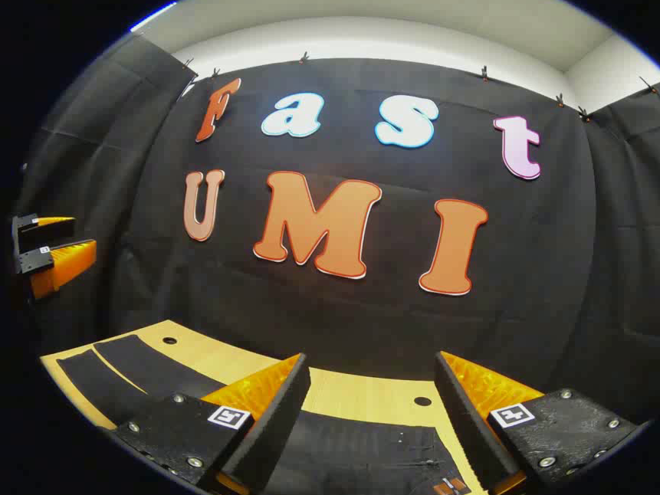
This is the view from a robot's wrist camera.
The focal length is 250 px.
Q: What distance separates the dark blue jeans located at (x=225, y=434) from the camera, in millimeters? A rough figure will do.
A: not found
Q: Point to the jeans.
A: not in this picture
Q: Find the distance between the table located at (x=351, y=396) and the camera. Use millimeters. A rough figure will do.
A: 573 mm
